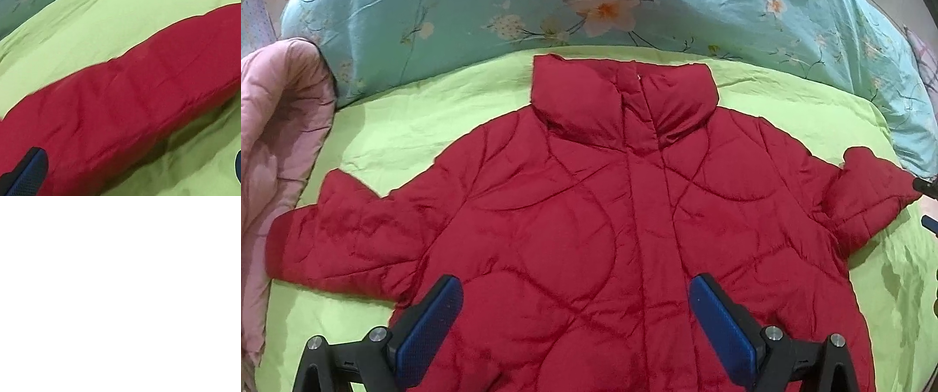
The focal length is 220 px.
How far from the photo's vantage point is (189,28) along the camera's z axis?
0.175 metres

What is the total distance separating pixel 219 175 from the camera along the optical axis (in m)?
0.168

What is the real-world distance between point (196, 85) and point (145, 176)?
0.102 m

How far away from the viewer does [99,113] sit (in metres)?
0.162

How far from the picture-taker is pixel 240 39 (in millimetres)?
145

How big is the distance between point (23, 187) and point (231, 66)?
144 mm

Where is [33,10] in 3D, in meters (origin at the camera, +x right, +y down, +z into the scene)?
(-0.170, -0.164, 0.381)

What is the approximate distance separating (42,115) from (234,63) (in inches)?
6.15

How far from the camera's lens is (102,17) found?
0.328 m

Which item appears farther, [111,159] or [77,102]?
[77,102]

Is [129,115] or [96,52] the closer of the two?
[129,115]

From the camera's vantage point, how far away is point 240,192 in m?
0.152

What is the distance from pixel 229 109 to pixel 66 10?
1.018 ft

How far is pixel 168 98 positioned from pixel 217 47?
0.055 m

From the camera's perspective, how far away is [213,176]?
17.0 cm

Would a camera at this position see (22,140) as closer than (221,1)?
Yes

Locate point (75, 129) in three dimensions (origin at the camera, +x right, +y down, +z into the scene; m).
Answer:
(-0.033, 0.023, 0.160)

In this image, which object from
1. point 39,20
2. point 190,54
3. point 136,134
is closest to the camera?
point 136,134

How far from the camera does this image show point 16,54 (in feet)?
1.253

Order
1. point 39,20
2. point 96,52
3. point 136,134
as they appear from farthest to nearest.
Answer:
point 39,20
point 96,52
point 136,134

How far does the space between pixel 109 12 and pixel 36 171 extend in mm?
279

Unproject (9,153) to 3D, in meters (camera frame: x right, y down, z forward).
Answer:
(-0.095, 0.048, 0.170)

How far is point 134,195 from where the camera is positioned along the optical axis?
0.193 m
